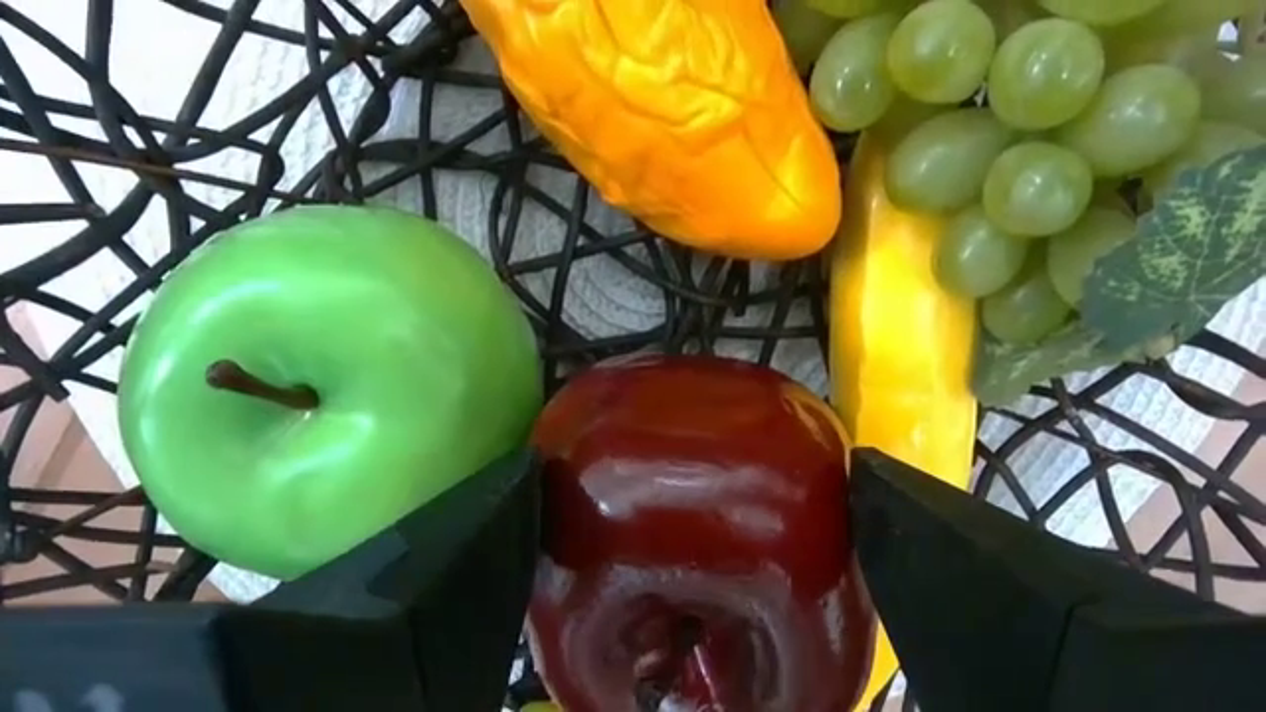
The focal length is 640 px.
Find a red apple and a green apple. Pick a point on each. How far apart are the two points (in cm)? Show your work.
Red apple: pixel (693, 495), depth ≈ 9.4 cm
Green apple: pixel (327, 386), depth ≈ 10.6 cm
Gap in the image plane ≈ 6.2 cm
Depth gap = 10.6 - 9.4 = 1.2 cm
Distance = √(gap in the image plane² + depth gap²) = √(6.2² + 1.2²) = 6.3 cm
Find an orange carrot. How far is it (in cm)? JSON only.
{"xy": [653, 109], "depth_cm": 10.9}
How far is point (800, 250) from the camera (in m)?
0.130
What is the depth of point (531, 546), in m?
0.097
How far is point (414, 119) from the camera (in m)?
0.162
